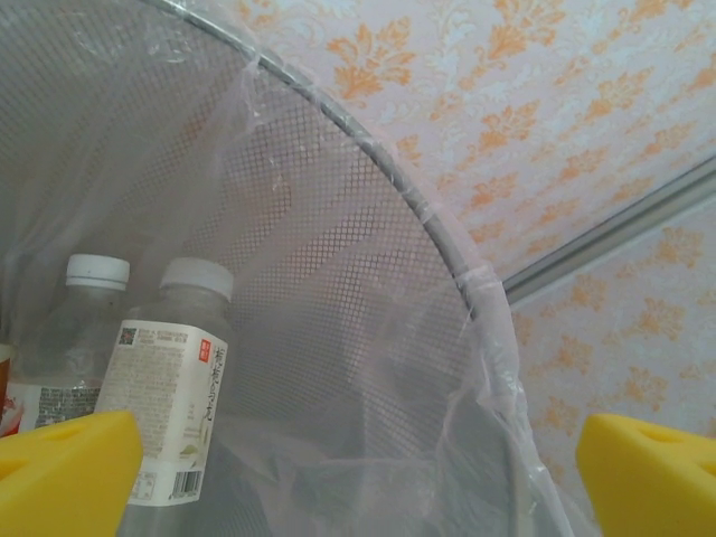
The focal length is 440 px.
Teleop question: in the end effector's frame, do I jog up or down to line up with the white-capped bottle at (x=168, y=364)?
down
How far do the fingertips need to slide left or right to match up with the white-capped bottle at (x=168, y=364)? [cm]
left 9.3
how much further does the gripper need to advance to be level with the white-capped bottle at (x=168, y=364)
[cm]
10.3
